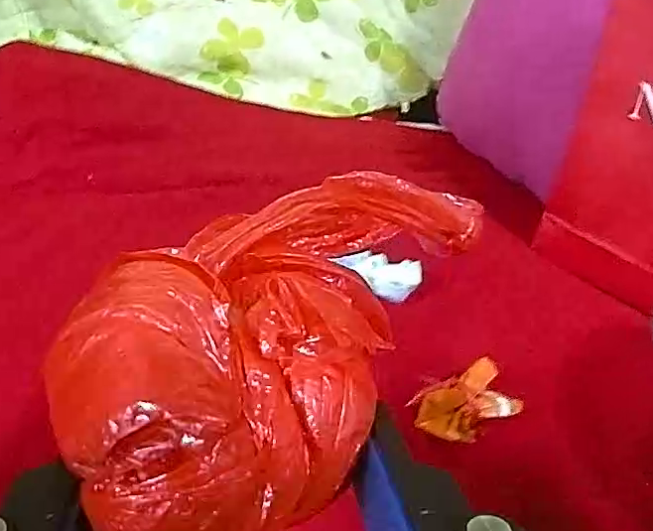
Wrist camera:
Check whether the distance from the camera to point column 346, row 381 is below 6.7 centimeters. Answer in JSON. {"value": false}
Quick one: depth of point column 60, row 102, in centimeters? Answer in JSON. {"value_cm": 65.6}
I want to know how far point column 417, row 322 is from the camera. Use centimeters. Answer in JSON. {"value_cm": 47.9}
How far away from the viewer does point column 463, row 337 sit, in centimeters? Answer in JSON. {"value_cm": 47.1}
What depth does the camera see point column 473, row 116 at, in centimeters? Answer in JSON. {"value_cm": 77.4}
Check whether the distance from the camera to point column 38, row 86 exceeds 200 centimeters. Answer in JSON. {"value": false}
